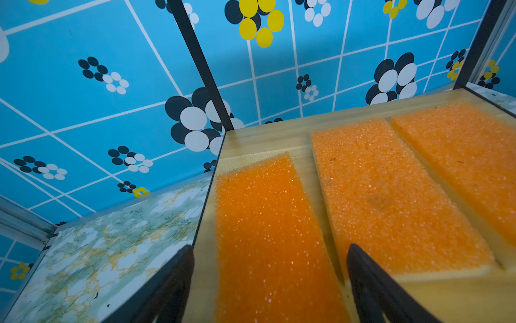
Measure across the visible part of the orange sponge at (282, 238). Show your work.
Real size: about 7.0 cm
Endpoints: (215, 238), (322, 238)
Apparent size = 322 - 215 = 107 px
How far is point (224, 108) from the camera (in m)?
0.229
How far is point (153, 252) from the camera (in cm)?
33.9
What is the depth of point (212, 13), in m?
0.314
